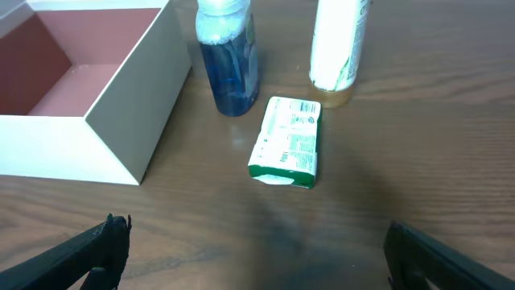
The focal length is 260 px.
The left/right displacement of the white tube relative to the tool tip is 7 centimeters right.
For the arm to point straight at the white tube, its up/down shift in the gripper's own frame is 6 centimeters up.
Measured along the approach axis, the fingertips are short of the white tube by 17 centimeters.
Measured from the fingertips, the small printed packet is 14 centimeters away.
